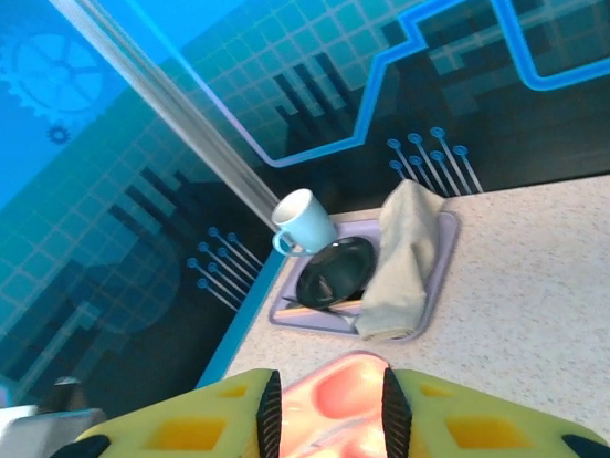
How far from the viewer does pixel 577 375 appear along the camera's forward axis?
0.403 meters

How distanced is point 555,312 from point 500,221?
16.8 centimetres

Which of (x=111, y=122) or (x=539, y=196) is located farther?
(x=111, y=122)

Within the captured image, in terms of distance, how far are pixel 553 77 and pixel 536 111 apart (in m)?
0.047

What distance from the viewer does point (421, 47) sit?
522mm

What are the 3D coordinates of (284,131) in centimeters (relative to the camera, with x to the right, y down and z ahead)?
(-3.4, -16.7, 74.4)

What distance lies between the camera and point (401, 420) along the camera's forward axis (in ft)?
0.243

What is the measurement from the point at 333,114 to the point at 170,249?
369 mm

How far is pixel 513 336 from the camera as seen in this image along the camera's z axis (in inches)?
18.48

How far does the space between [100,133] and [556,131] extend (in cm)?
67.2

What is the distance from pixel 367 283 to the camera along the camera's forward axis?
0.652 m

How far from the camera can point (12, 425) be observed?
0.121 meters

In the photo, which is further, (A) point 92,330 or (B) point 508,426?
(A) point 92,330

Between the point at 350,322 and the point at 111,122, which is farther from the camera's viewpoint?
the point at 111,122

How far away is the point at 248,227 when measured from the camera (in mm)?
898

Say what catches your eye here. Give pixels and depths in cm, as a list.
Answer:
- case (335,425): 14.6 cm

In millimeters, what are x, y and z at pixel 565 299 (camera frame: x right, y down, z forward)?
(287, 77, 460)

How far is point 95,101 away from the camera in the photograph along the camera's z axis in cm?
70.9
